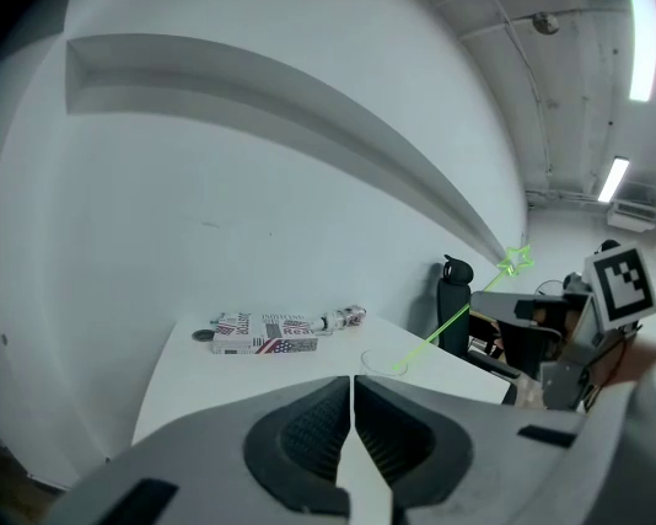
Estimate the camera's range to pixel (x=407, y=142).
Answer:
Depth: 61.7 centimetres.
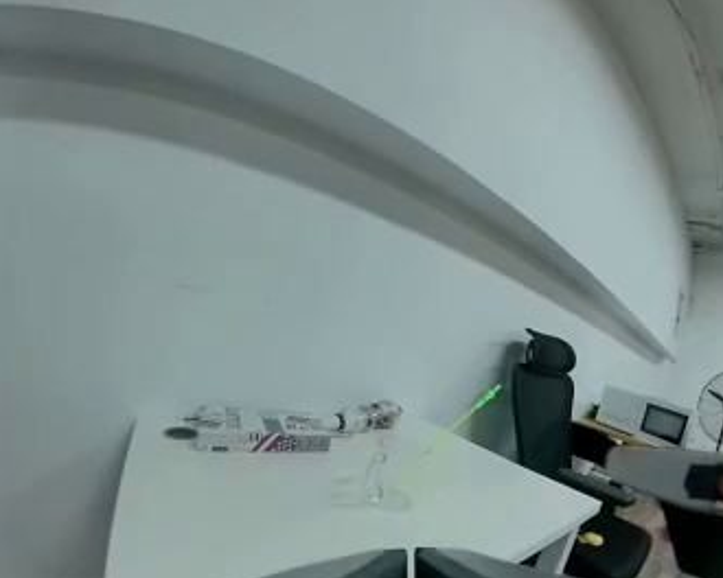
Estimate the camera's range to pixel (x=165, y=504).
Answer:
Depth: 33.7 centimetres.
